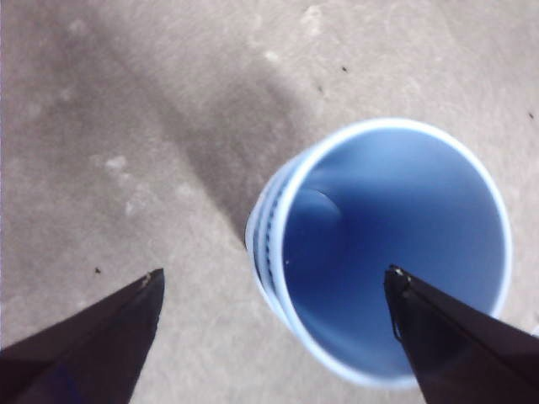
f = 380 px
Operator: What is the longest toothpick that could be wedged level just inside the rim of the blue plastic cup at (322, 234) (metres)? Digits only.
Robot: 0.077
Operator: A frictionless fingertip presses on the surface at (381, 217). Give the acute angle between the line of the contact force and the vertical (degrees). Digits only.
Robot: 90
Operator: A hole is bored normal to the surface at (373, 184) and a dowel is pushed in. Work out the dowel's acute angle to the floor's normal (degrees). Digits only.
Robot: 90
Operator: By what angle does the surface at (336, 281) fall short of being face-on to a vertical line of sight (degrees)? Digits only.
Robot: 85
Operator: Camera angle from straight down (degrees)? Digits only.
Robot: 12
